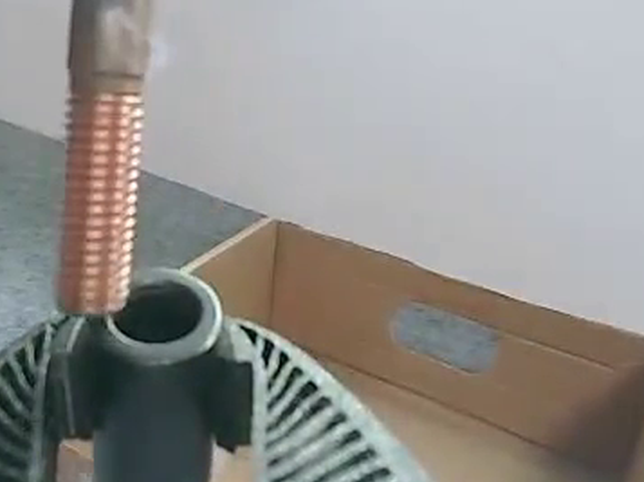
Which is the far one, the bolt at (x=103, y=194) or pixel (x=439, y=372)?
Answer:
pixel (x=439, y=372)
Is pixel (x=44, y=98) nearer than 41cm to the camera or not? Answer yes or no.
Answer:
No
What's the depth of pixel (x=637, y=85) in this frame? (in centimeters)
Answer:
42.5
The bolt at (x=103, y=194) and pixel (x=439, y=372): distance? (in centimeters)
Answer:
30.2
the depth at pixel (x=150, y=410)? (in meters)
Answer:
0.112
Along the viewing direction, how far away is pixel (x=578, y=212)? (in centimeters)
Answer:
45.7
